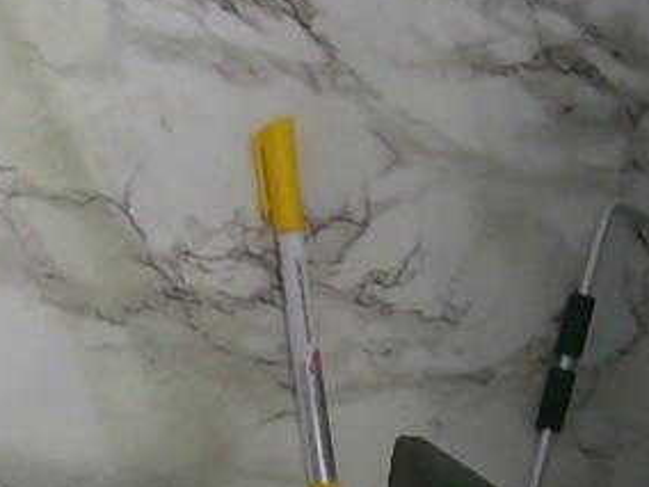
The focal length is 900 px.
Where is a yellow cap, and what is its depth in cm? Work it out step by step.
Location: (277, 172)
Edge pixels: (273, 123), (284, 232)
Size in pixels = sqrt((284 - 273)^2 + (232 - 123)^2) = 110 px
Actual size: about 4.0 cm
Depth = focal length * actual size / size in pixels = 900 * 4.0 / 110 = 32.7 cm
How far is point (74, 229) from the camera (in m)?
0.31
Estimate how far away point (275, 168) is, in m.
0.32
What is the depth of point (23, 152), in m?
0.30
